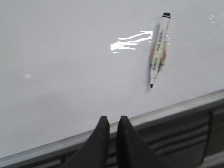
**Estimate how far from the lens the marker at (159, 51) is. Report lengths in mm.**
335 millimeters

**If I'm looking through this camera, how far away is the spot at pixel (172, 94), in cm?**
36.9 centimeters

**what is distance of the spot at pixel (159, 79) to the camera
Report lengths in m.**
0.361 meters

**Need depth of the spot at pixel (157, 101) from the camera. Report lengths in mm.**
369 millimeters

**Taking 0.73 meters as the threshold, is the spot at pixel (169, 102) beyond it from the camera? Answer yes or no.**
no

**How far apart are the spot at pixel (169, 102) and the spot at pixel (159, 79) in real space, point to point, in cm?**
5.1 centimeters

